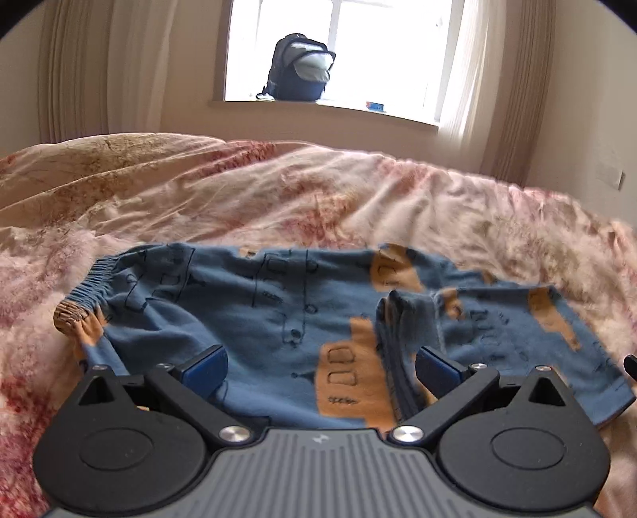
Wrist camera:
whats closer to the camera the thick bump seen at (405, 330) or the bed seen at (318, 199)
thick bump
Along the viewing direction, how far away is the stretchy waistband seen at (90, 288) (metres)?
0.153
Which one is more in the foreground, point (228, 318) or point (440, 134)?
point (228, 318)
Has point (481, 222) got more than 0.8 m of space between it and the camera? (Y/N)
N
